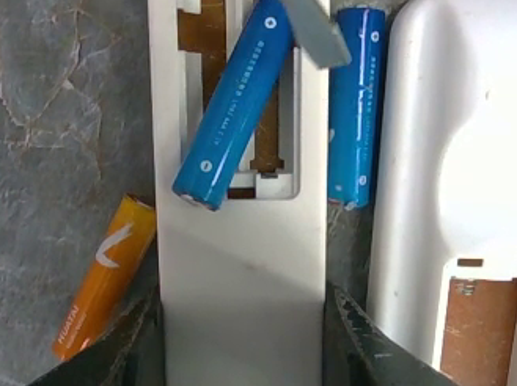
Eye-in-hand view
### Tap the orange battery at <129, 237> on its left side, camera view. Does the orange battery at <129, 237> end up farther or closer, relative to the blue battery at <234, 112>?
Closer

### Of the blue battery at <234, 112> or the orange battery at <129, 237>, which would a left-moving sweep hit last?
The orange battery

